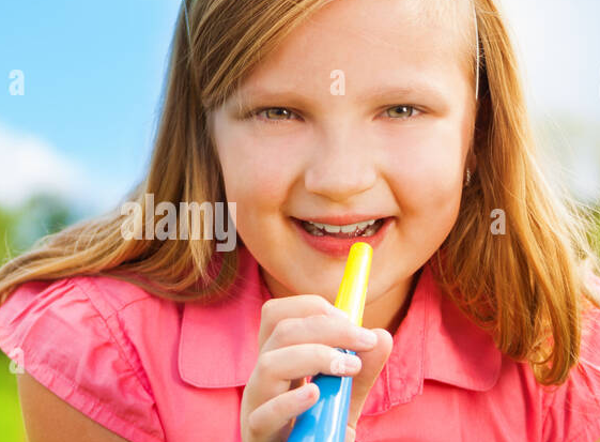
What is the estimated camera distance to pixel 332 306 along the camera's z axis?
116 cm

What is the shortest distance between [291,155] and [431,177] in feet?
0.48

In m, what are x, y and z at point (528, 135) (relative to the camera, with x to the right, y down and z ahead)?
(0.25, -0.09, 1.50)

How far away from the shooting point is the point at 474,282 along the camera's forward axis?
1509 mm

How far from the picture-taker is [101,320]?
1.41 meters

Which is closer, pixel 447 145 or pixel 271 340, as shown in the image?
pixel 271 340

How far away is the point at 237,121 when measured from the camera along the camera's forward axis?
52.9 inches

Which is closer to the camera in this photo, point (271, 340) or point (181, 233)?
point (271, 340)

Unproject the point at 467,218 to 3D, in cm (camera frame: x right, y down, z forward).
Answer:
(18, 0, 151)

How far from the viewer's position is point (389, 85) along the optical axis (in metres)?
1.33

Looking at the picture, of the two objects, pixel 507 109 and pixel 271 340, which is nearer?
pixel 271 340

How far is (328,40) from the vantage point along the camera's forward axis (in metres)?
1.33

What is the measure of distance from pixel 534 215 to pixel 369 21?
318 millimetres

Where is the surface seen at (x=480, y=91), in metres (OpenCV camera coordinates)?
(0.19, -0.14, 1.49)

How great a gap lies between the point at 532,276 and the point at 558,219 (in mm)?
104

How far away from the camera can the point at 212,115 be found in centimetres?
140

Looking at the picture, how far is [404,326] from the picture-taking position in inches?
58.9

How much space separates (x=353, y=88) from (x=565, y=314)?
0.35 m

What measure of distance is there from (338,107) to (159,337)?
1.05 ft

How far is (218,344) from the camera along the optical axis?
1427 mm
